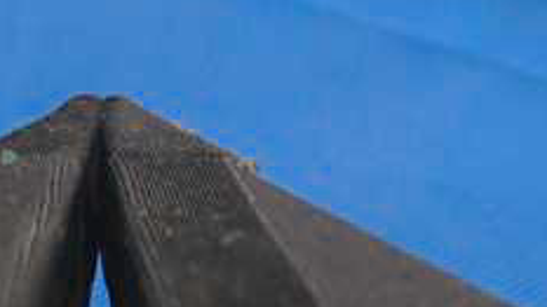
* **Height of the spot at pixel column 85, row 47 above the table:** 0.0 centimeters
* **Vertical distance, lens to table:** 22.3 centimeters
